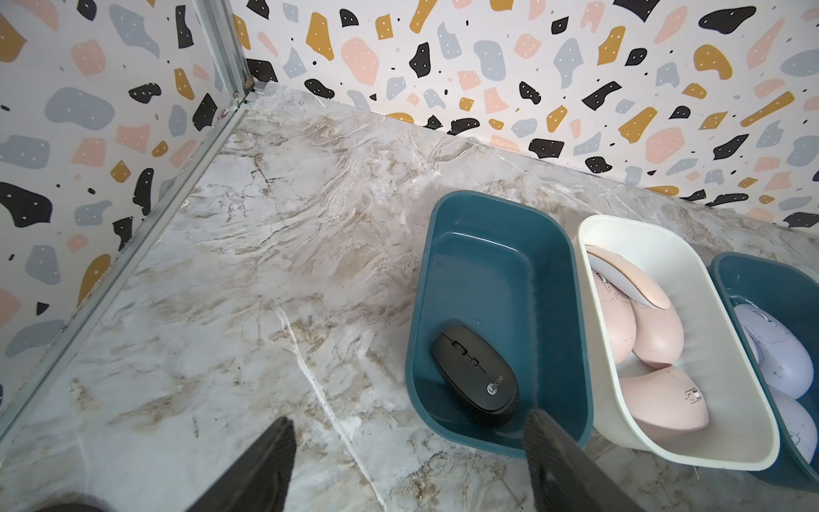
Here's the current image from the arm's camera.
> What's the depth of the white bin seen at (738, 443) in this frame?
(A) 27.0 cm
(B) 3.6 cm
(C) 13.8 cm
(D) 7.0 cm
A
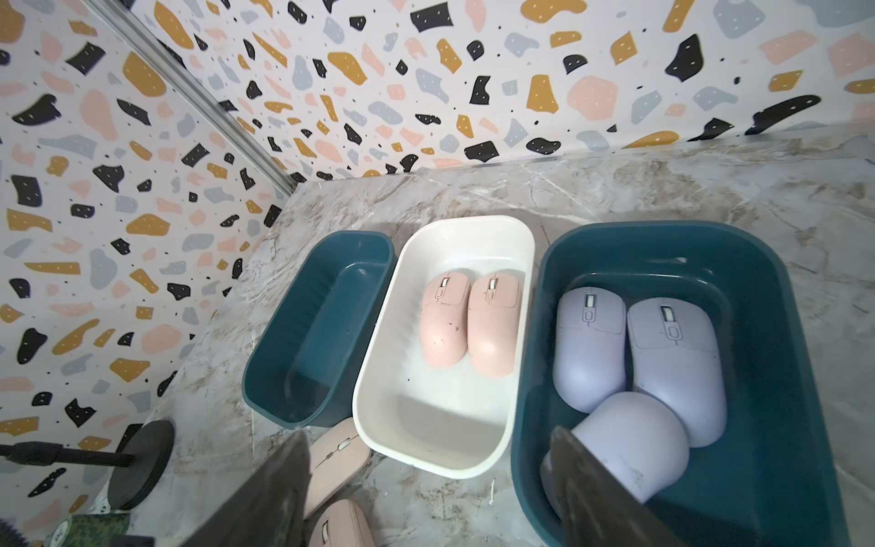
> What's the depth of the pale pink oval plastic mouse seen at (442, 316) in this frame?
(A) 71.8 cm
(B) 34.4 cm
B
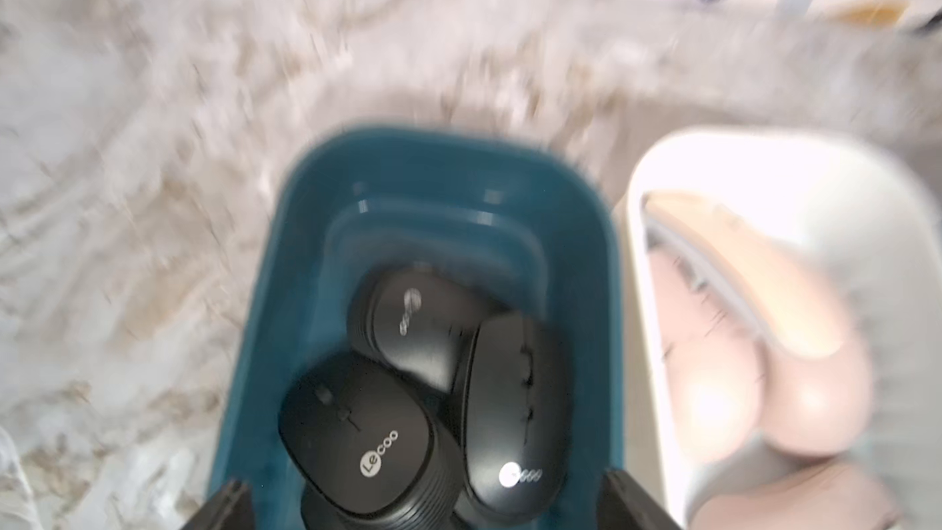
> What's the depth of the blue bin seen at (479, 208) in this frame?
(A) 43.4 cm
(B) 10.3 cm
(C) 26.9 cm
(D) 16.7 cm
C
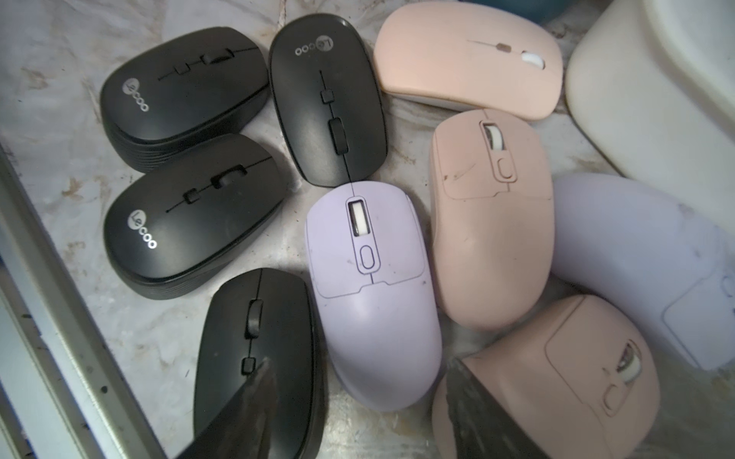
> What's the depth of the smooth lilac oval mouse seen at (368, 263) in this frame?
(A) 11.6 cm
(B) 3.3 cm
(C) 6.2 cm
A
